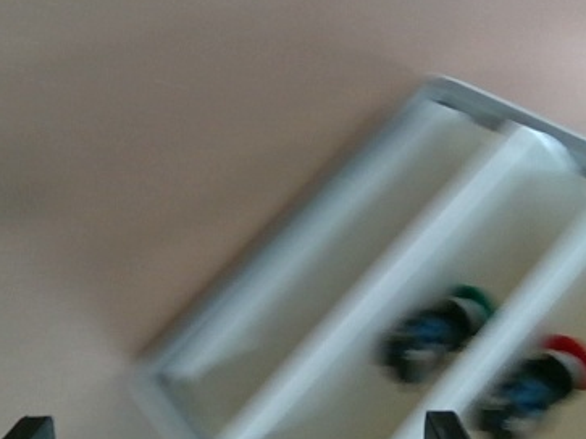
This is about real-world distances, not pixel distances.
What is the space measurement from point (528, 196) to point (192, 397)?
0.232 metres

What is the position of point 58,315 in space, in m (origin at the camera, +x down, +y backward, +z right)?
(0.050, -0.327, -0.123)

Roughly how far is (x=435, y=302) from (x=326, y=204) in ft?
0.291

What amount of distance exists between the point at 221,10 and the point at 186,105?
49 mm

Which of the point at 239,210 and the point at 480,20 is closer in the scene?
the point at 239,210

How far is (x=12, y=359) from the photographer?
12.69 inches

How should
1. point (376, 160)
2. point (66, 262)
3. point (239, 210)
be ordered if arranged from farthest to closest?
point (376, 160) > point (239, 210) > point (66, 262)

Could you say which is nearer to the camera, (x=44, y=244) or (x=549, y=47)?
(x=44, y=244)

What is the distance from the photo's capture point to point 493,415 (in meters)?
0.344

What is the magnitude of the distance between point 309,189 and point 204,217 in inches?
3.09

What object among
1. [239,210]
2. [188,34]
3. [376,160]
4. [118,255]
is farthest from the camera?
[376,160]

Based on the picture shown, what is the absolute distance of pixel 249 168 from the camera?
364 millimetres

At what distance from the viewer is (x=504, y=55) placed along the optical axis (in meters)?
0.486

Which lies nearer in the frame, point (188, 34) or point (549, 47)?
point (188, 34)

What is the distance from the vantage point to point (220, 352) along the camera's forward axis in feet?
1.262

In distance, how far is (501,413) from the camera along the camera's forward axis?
1.122 feet

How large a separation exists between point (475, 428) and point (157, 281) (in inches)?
7.67

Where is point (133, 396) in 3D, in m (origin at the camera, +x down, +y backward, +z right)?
(0.114, -0.406, -0.103)

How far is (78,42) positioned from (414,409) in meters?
0.253

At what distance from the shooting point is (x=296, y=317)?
382mm

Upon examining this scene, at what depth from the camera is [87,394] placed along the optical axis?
37.5cm

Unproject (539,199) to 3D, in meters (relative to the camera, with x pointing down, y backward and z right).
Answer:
(-0.012, -0.370, 0.145)

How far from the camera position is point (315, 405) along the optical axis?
35.2cm
